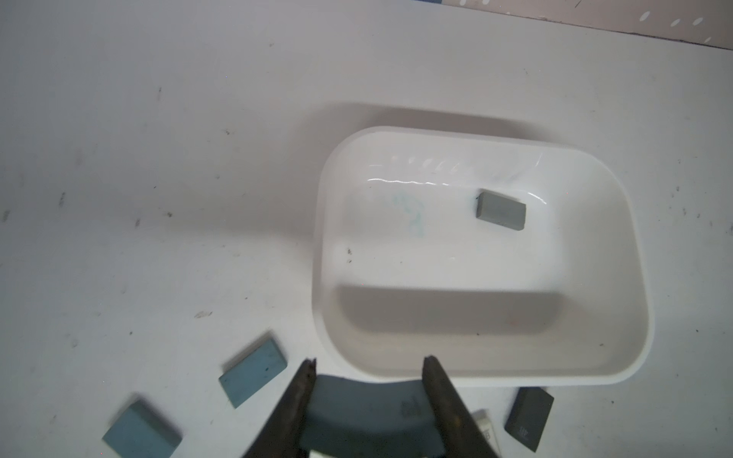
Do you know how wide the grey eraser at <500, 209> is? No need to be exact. 3 cm.
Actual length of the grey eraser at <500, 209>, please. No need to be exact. 5 cm.
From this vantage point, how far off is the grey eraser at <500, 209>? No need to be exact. 25 cm.
